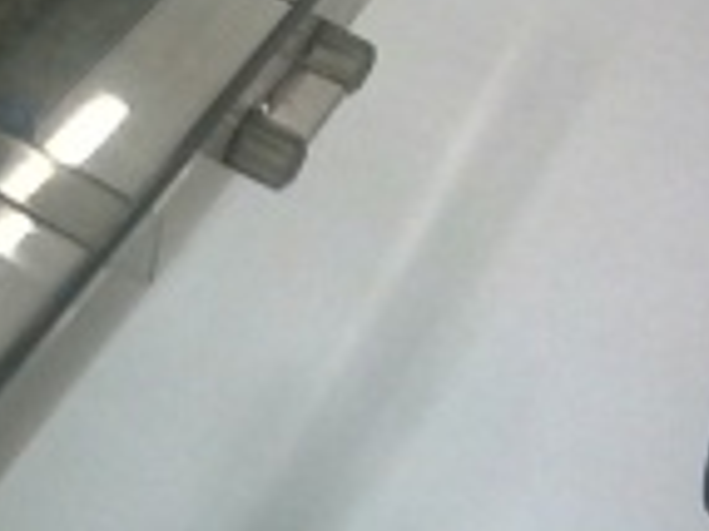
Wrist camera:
Prompt: The spot at (528, 305) — depth?
Response: About 274 millimetres.

Prompt: The spot at (706, 71) — depth?
Response: About 333 millimetres.

Prompt: The spot at (433, 295) — depth?
Response: About 269 millimetres.

Prompt: The spot at (205, 275) — depth?
Response: About 257 millimetres.

Prompt: The spot at (453, 473) — depth?
Response: About 245 millimetres.

